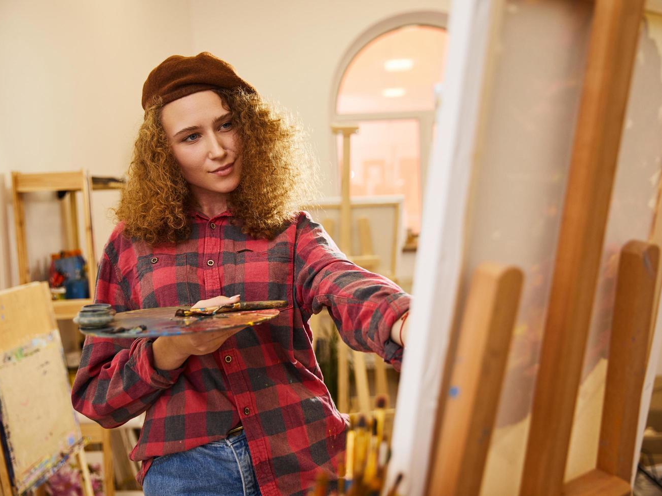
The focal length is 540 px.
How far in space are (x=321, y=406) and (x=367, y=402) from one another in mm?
1679

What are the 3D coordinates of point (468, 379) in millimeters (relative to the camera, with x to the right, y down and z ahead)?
(127, 122, 493)

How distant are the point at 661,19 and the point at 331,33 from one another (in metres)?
3.48

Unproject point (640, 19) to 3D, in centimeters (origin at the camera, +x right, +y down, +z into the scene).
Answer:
(30, -22, 51)

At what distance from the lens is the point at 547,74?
1.76ft

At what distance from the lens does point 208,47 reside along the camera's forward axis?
12.1 feet

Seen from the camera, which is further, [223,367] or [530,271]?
[223,367]

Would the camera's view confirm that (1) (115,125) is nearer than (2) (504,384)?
No

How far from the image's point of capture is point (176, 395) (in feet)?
3.24

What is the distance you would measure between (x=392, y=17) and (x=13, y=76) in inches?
106

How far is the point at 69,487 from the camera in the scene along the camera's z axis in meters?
2.16

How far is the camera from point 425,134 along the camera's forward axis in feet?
13.5

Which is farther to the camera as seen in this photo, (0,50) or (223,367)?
(0,50)

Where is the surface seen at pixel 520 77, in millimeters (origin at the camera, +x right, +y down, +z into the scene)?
(185, -166, 520)

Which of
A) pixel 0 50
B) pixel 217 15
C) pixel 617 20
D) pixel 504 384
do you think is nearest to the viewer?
pixel 617 20

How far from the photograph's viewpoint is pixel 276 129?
1.15 metres

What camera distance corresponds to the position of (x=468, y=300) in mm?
501

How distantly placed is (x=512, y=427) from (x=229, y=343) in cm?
55

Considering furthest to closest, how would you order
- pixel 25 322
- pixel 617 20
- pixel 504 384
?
1. pixel 25 322
2. pixel 504 384
3. pixel 617 20

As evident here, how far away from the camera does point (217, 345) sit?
32.9 inches

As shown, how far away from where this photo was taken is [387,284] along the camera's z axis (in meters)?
0.83

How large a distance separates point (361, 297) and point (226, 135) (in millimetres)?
444

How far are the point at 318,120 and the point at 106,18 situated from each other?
1.69 m
